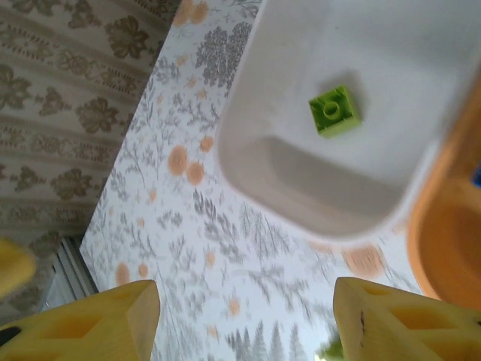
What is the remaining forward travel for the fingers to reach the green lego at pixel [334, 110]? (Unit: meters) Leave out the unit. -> 0.173
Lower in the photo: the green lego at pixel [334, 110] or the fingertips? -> The fingertips.
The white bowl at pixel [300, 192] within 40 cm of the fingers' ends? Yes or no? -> Yes.
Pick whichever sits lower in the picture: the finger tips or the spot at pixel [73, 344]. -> The spot at pixel [73, 344].
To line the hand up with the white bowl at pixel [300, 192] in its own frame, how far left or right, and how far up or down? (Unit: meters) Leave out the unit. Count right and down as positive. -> [0.053, 0.054]
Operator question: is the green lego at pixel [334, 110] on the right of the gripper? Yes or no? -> Yes.
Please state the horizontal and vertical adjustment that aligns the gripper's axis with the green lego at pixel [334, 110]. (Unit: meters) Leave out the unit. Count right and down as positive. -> [0.076, -0.021]
